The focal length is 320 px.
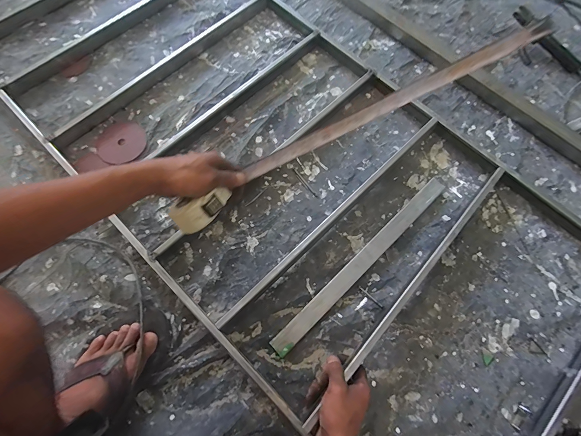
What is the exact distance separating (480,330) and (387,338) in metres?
0.170

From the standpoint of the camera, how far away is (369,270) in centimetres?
60.3

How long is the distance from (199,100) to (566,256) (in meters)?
0.823

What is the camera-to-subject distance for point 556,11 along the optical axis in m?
0.826

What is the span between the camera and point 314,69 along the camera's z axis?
0.746 m

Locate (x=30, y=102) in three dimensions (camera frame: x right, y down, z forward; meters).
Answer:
(-0.588, -0.262, 0.716)

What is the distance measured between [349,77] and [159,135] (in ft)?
1.498

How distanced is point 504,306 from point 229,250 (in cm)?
51.7

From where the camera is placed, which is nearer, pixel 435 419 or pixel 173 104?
pixel 435 419

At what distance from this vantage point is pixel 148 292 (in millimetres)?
570

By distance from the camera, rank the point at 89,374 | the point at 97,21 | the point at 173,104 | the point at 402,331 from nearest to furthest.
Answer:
the point at 89,374
the point at 402,331
the point at 173,104
the point at 97,21

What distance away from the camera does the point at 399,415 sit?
1.710 ft

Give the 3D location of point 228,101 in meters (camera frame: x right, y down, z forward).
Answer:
(-0.133, -0.250, 0.678)

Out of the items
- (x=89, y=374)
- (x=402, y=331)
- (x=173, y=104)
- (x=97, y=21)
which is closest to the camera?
(x=89, y=374)

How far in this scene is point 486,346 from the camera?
564 millimetres

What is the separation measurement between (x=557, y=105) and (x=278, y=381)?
2.784 feet

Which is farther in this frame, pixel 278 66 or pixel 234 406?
pixel 278 66

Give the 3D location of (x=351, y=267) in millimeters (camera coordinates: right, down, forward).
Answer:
(113, 91, 588)

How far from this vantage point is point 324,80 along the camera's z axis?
738 millimetres

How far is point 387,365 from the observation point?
55.1 centimetres

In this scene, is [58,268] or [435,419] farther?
[58,268]

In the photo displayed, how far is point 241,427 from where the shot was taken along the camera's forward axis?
1.654 feet

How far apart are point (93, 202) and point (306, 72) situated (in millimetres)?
560
